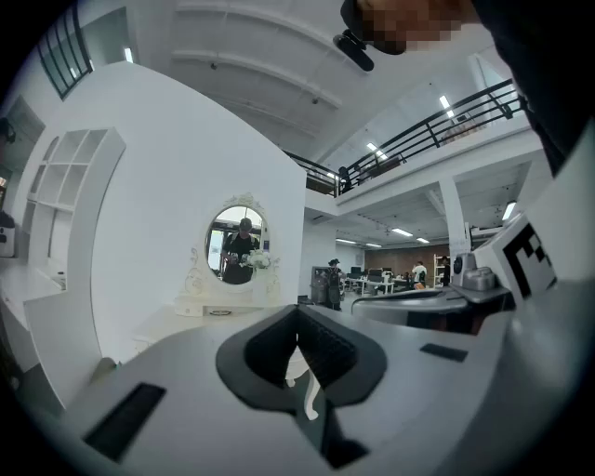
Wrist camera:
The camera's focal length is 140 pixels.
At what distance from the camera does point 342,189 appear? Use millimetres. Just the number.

3246

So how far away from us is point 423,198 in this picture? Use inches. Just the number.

81

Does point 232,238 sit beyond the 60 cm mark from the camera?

Yep.

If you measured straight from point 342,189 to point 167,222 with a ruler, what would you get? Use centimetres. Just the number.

338

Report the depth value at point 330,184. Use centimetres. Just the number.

333

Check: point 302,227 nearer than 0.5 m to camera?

Nope.

